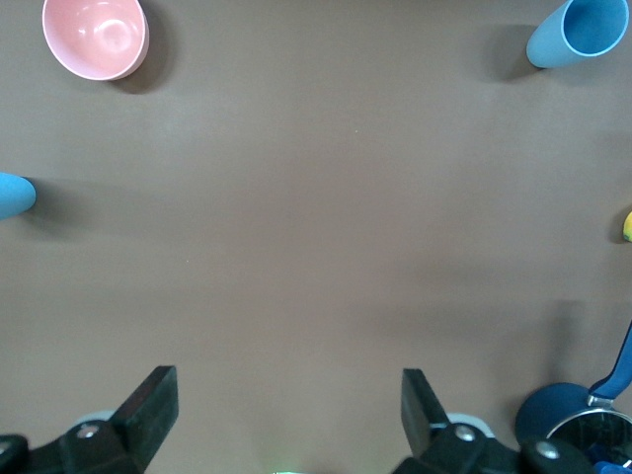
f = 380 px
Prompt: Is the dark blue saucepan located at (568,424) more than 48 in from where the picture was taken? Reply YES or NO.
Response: NO.

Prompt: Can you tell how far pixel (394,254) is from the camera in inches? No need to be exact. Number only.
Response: 24

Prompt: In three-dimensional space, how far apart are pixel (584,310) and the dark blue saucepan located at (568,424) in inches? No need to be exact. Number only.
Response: 7

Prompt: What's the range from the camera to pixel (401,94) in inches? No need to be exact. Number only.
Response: 22

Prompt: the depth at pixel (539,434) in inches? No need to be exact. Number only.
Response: 24

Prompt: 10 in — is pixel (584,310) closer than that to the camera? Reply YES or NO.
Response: NO.

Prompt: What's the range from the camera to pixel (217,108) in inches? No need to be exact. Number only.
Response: 23

